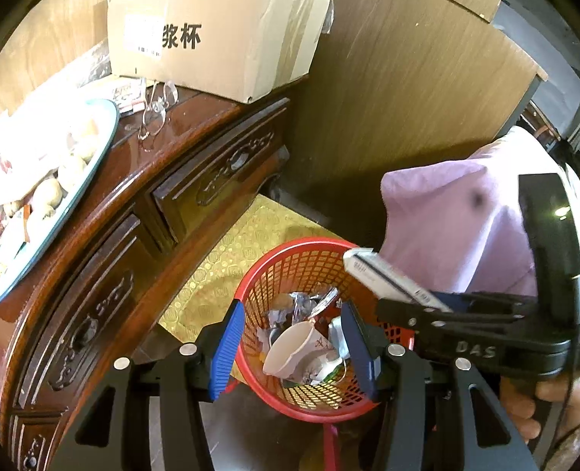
Question: how far is the surface at (x=217, y=371) from the glossy dark carved wooden table at (x=186, y=115) in real life
Report lengths in inches.
Answer: 11.2 inches

Question: Say which is more distant from the camera: the glossy dark carved wooden table at (x=186, y=115) or the surface at (x=176, y=356).
Answer: the glossy dark carved wooden table at (x=186, y=115)

Question: I want to know how far the surface at (x=368, y=97) is from the camera. Report lengths in inches.
Answer: 15.7 inches

Question: The surface at (x=388, y=302) is how far from the camera? Report lengths in inches.
Answer: 6.1 inches

Question: between the surface at (x=296, y=245) and the surface at (x=368, y=329) which is further from camera
Answer: the surface at (x=296, y=245)

Question: Can you measure the surface at (x=296, y=245) to the surface at (x=368, y=97)? Report lengths in inches.
Answer: 13.9 inches

Question: Next: the surface at (x=217, y=371) or the surface at (x=478, y=181), which is closer to the camera?
Answer: the surface at (x=217, y=371)

Question: Roughly how far is the surface at (x=388, y=302) from the surface at (x=176, y=356) in the actual scene? Report lengths in inches.
Answer: 5.6 inches

